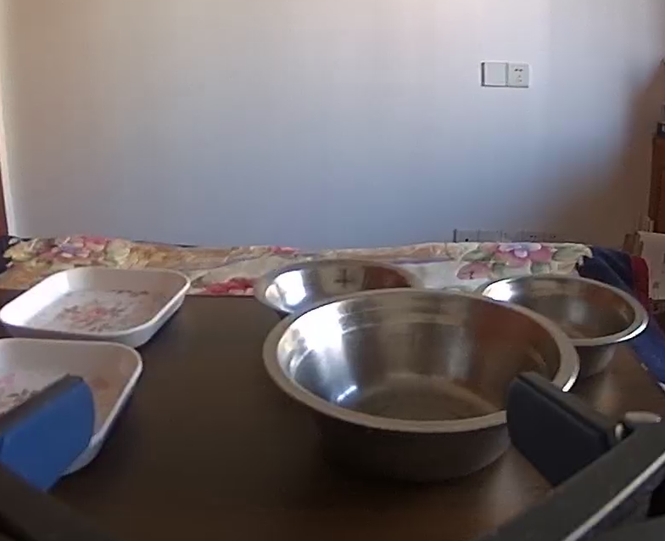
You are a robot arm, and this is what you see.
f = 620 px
Query: If I'm looking through this camera, how far away is the surface at (659, 259)? Report lengths in feet.
Result: About 6.3 ft.
Query: In the actual world, the surface at (371, 136) is how far from the surface at (659, 259)? Report lengths in feet.
Result: About 3.7 ft.
Query: what depth is the surface at (373, 210) at
Report lengths in feet.
Result: About 7.5 ft.
Query: Which is the more faraway one, the surface at (164, 252) or the surface at (237, 6)?
Result: The surface at (237, 6).
Query: What's the camera's distance to the surface at (96, 233)? Report lengths in feet.
Result: About 7.7 ft.
